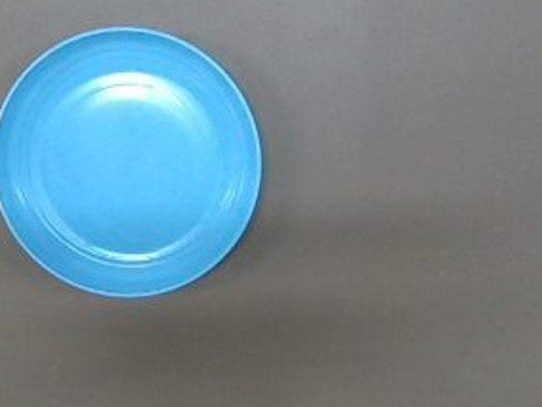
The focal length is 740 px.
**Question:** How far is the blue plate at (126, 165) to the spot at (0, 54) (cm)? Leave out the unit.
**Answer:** 12.6

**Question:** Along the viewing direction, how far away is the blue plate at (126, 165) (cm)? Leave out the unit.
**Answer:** 55.0

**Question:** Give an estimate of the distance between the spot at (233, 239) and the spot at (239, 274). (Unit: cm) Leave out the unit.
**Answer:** 3.9

